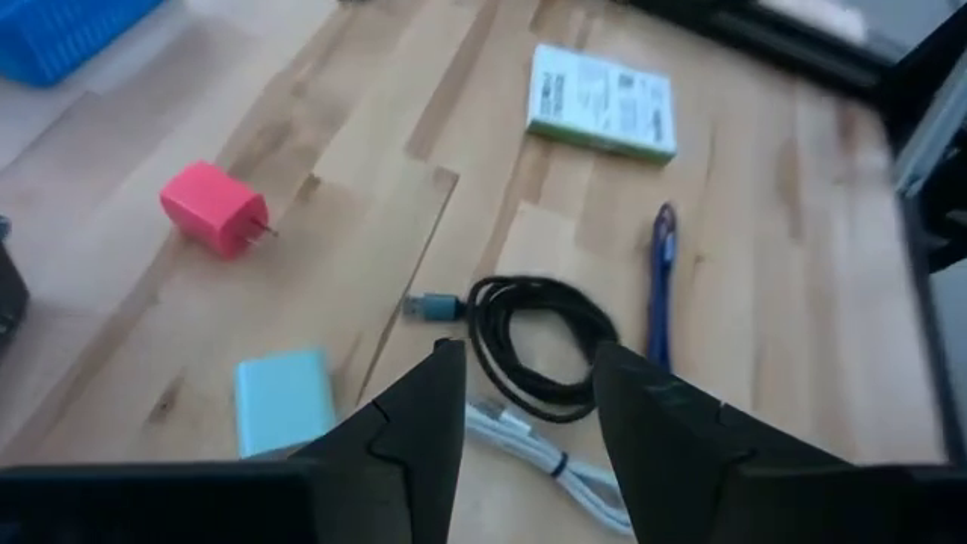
How should I move — left/right, up/down — so the gripper aims at the pink cube in cm? Round it. Say it as you would aloud.
Answer: Left: fifteen centimetres, then up: zero centimetres
Compute the distance along the gripper's forward axis from the finger tips to the pink cube. Give it in cm. Round it. Say it as you would aloud.
Answer: Fifteen centimetres
